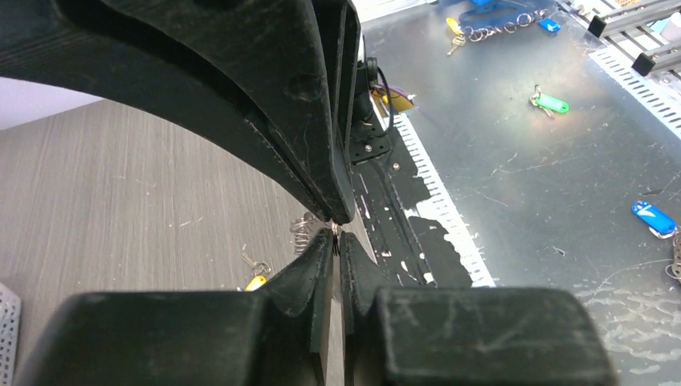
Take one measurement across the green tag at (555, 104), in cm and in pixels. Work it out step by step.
Actual span ~ 4.9 cm
Edges: (536, 98), (567, 108)
Span in the image = sqrt((567 - 536)**2 + (108 - 98)**2) = 33 px
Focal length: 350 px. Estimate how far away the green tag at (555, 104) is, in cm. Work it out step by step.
Distance = focal length * actual span / span in the image = 350 * 4.9 / 33 = 52.0 cm
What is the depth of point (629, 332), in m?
0.38
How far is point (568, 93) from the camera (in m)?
0.56
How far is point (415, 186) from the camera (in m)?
0.52
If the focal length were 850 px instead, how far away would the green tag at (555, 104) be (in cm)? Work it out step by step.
Distance = focal length * actual span / span in the image = 850 * 4.9 / 33 = 126.2 cm
